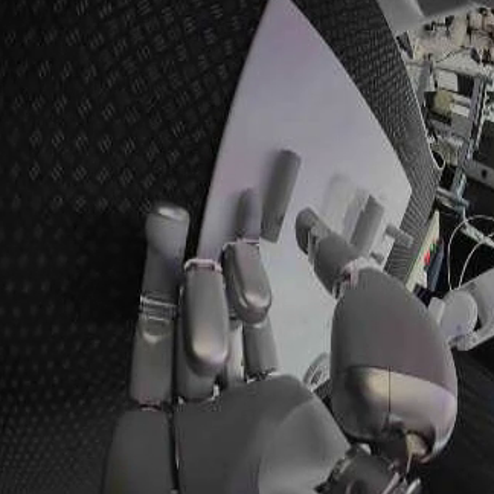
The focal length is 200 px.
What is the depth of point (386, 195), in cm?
26.2
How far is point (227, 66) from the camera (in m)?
0.091
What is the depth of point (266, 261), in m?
0.156
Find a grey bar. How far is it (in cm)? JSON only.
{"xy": [284, 191], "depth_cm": 12.8}
